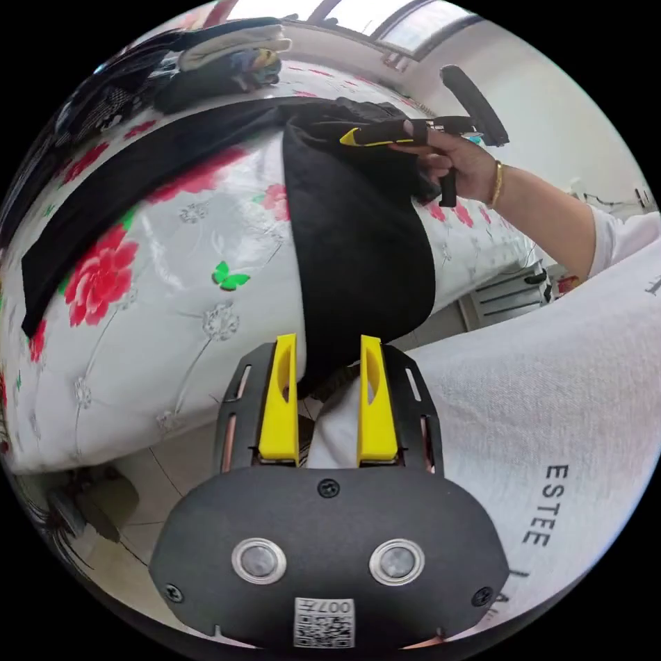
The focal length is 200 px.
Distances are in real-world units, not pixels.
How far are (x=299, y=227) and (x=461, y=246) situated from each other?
1.054 feet

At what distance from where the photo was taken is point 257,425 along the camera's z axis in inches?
2.65

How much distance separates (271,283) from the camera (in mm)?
176

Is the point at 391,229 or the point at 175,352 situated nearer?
the point at 175,352

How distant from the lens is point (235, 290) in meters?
0.163

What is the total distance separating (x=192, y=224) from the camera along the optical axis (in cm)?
16.2

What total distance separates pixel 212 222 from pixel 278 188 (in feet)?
0.306

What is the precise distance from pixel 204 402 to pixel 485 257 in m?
0.578

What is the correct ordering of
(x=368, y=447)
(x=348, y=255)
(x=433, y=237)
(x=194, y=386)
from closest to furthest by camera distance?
(x=368, y=447)
(x=194, y=386)
(x=348, y=255)
(x=433, y=237)

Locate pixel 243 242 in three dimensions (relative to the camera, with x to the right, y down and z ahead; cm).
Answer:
(-9.0, -9.1, 17.9)

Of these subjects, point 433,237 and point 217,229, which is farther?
point 433,237

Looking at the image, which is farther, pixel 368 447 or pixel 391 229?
pixel 391 229

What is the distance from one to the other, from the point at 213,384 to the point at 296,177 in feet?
0.866

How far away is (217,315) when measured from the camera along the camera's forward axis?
0.501 ft

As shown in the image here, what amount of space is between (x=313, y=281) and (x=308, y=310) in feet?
0.101

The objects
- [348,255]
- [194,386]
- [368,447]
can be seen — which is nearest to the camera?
[368,447]

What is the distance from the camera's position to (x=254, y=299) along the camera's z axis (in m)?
0.167

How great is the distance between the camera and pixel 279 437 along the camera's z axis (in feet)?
0.211

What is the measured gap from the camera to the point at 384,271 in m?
0.225

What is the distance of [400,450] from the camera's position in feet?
0.201

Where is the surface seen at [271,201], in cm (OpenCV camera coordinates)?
(-7.1, -15.4, 19.9)

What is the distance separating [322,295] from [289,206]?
120mm

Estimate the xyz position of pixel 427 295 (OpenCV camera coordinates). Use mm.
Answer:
(136, -50, 253)
